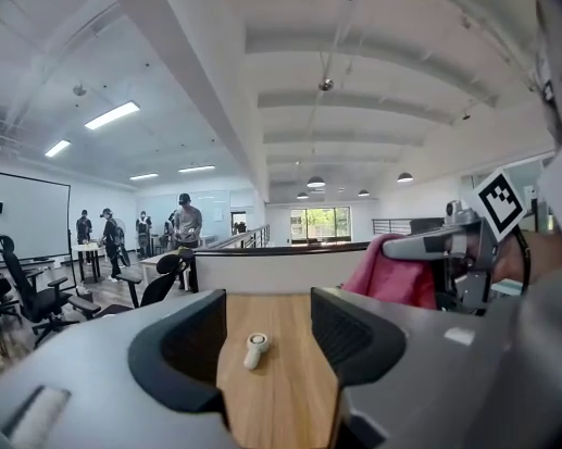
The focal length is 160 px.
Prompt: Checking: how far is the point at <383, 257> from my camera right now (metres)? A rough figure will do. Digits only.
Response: 0.19

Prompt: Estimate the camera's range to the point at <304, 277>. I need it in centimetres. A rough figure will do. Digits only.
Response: 98

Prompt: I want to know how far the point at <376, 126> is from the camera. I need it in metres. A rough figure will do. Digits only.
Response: 4.09

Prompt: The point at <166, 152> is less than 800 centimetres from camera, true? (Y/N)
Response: Y

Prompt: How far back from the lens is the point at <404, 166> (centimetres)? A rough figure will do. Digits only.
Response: 541

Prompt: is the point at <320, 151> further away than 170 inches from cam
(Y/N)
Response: Y

